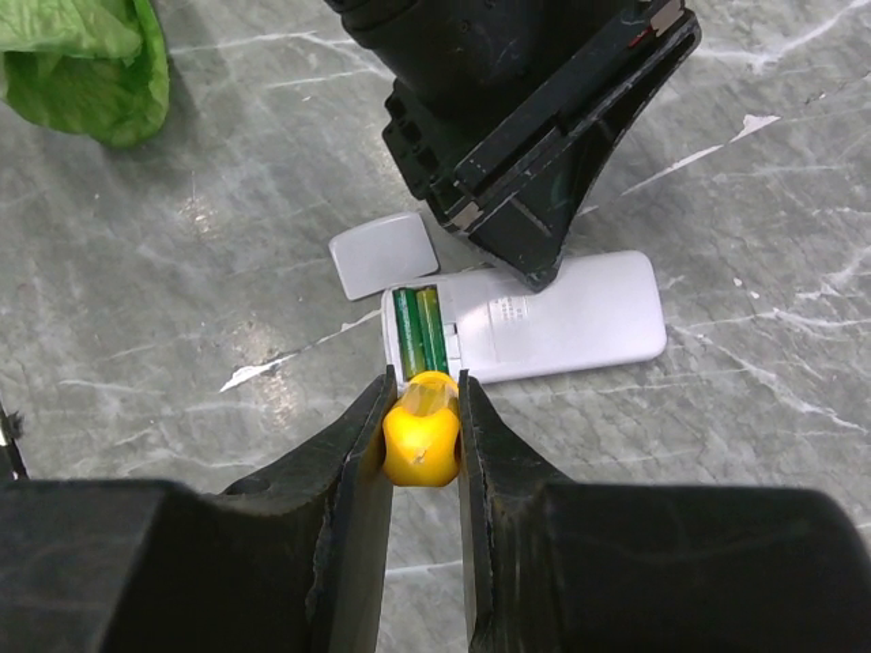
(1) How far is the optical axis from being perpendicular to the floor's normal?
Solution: Roughly 81 deg.
